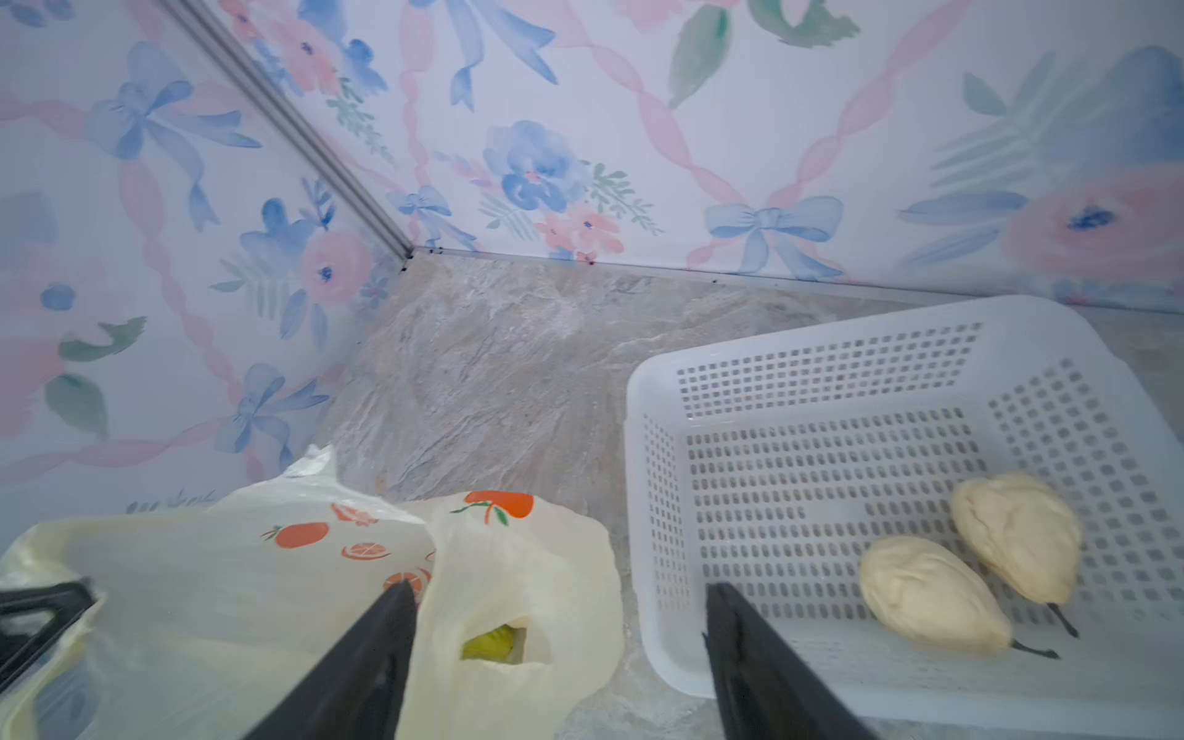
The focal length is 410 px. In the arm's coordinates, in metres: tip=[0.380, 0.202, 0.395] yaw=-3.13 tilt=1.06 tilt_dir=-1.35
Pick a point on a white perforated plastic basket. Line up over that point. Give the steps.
White perforated plastic basket: pixel (648, 409)
Spot straight below the gripper: (694, 638)
Gap right in the image ≈ -0.016 m
Gap up in the image ≈ 0.187 m
Image right, in the arm's axes = (cos(yaw), sin(yaw)) = (cos(-3.13), sin(-3.13)) = (-1.000, -0.012)
Image up, in the arm's axes = (-sin(yaw), cos(yaw)) = (0.012, -1.000)
Move = gap right × image right + gap up × image up = -0.016 × (-1.000, -0.012) + 0.187 × (0.012, -1.000) = (0.018, -0.187) m
Goal = tip + move = (0.380, 0.202) + (0.018, -0.187) = (0.398, 0.015) m
Length of the move = √(0.018² + (-0.187)²) = 0.188 m
Lined up before moving (within 0.02 m)? 0.188 ≥ 0.02, so no
